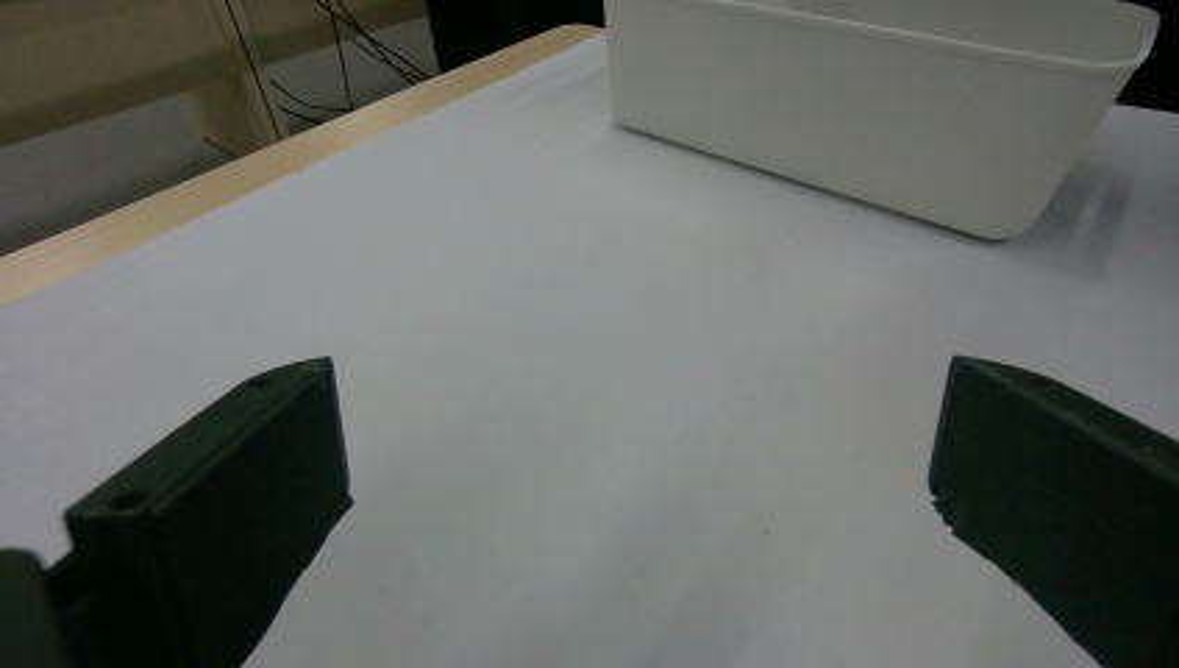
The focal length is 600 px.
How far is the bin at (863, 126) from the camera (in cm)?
32.3
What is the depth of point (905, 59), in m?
0.287
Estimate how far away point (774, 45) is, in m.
0.320
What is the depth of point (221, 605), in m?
0.064
